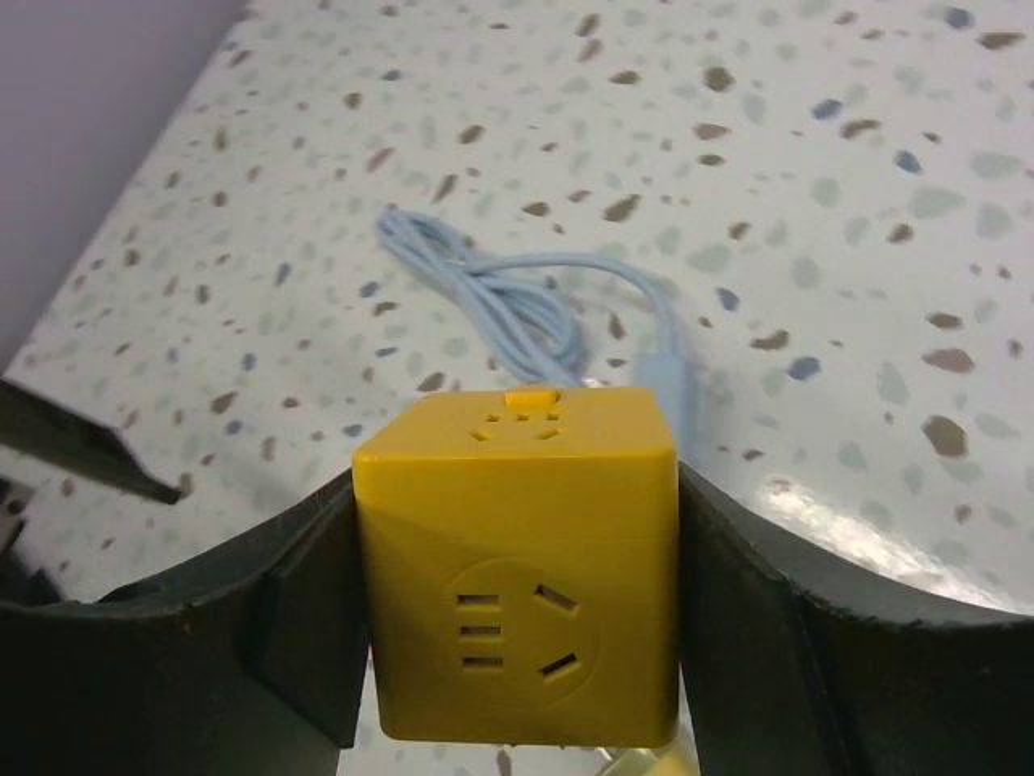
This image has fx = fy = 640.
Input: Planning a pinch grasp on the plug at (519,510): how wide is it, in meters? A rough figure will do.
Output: 0.05 m
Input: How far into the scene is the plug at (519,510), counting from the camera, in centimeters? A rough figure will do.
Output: 11 cm
